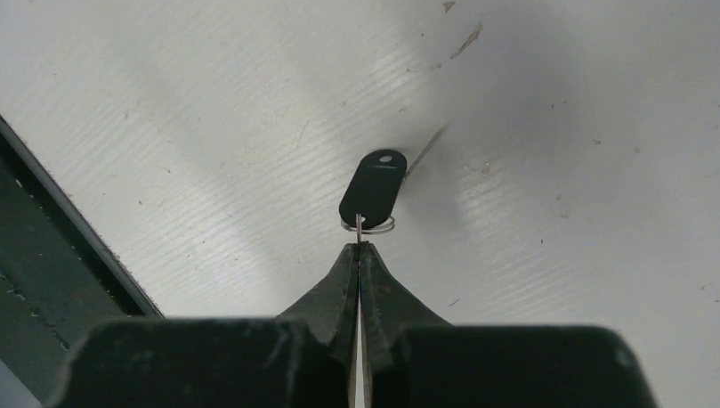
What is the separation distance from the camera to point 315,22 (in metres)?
0.170

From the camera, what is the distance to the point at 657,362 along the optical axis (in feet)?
0.625

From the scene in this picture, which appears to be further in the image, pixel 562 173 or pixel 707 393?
pixel 707 393

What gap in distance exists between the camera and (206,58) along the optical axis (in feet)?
0.605

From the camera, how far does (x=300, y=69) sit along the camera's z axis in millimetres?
178

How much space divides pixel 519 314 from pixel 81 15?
0.266m

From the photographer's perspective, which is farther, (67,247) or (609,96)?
(67,247)

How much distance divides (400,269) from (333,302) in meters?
0.117

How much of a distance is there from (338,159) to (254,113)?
47mm

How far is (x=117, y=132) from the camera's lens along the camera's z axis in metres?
0.207

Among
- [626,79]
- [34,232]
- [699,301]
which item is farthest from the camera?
[34,232]

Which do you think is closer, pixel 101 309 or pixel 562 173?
pixel 562 173

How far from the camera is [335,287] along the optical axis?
9.8cm

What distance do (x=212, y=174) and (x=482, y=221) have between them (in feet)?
0.463

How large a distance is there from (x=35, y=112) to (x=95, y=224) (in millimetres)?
69

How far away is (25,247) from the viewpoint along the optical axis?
249 mm

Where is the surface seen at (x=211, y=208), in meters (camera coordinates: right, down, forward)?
(-0.081, 0.002, 0.211)

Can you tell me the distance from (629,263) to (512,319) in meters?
0.061

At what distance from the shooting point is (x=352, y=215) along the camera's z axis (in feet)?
0.515

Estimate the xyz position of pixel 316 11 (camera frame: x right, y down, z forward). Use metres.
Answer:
(-0.019, -0.084, 0.168)

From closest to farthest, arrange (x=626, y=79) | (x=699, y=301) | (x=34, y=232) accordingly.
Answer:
(x=626, y=79) → (x=699, y=301) → (x=34, y=232)

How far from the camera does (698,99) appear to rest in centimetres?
15.2

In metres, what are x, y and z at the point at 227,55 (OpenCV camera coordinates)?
(-0.063, -0.070, 0.182)
